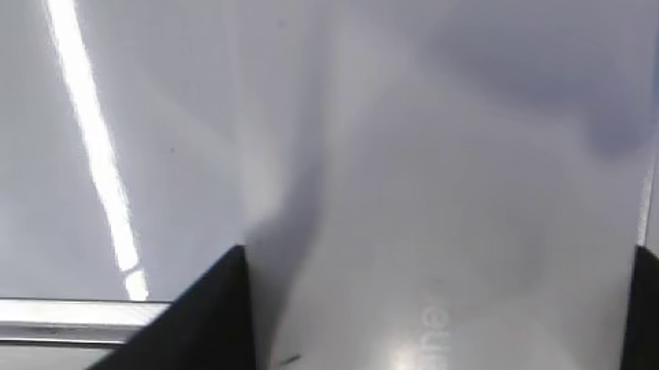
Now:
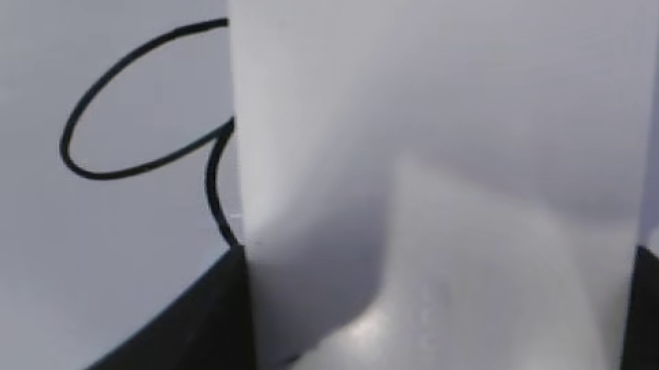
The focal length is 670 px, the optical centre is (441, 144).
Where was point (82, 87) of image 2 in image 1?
out of view
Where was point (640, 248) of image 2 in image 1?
on the gripper
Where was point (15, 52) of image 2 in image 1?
out of view
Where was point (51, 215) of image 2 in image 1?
out of view
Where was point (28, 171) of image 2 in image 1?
out of view
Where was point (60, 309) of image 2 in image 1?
out of view
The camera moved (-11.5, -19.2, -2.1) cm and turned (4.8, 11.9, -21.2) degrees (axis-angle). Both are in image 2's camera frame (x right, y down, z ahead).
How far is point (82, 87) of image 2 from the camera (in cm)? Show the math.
Match in image 1: out of view, so can't triangulate
Depth ≈ 13.3 cm
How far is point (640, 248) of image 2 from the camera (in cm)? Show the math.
Match in image 1: it moves with the camera, so can't triangulate
Depth ≈ 11.3 cm
